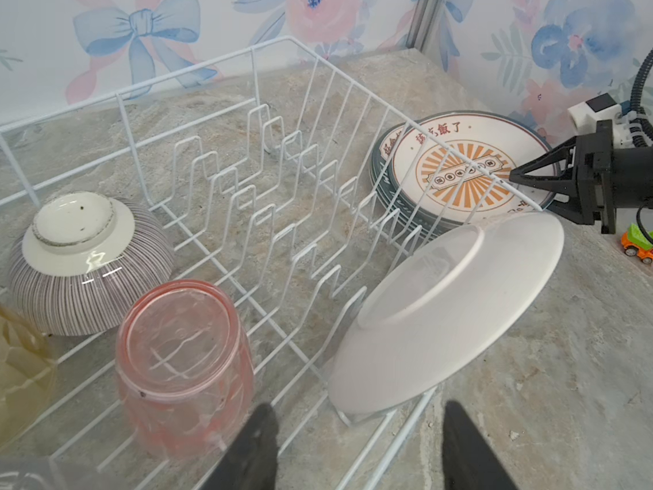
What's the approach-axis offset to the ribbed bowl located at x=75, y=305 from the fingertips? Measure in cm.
14.6
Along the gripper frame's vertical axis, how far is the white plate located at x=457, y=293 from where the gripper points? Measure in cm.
down 5.8
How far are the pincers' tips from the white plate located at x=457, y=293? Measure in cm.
14.2
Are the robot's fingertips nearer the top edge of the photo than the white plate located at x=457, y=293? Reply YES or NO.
NO
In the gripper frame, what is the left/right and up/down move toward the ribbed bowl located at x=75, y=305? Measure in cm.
left 19.0; down 8.9
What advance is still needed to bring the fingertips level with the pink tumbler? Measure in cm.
9.4
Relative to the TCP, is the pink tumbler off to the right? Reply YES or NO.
NO
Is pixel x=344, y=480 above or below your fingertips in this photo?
below
